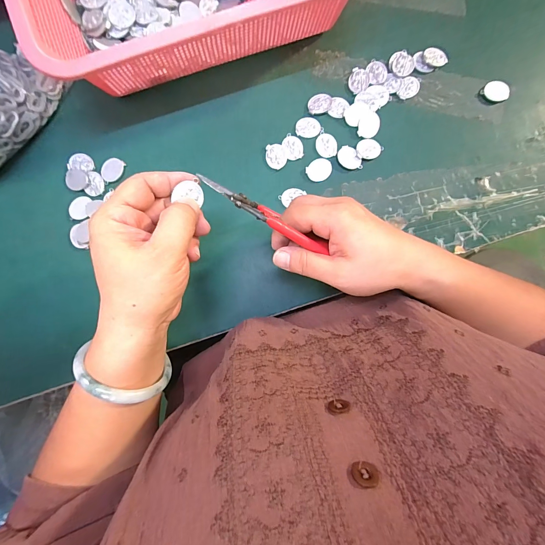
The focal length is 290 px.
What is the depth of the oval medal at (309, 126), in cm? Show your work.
Edge pixels: (295, 127), (321, 127)
Actual span ≈ 2.7 cm
Apparent span = 321 - 295 = 26 px
Distance = focal length * actual span / apparent span = 290 * 2.7 / 26 = 30.1 cm
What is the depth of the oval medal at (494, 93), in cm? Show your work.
Edge pixels: (480, 91), (510, 91)
Actual span ≈ 3.1 cm
Apparent span = 510 - 480 = 30 px
Distance = focal length * actual span / apparent span = 290 * 3.1 / 30 = 30.0 cm
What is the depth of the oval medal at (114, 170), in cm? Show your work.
Edge pixels: (112, 157), (112, 183)
Actual span ≈ 2.6 cm
Apparent span = 183 - 157 = 26 px
Distance = focal length * actual span / apparent span = 290 * 2.6 / 26 = 29.0 cm
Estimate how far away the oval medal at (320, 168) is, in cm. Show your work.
Edge pixels: (305, 170), (332, 170)
Actual span ≈ 2.7 cm
Apparent span = 332 - 305 = 27 px
Distance = focal length * actual span / apparent span = 290 * 2.7 / 27 = 29.0 cm
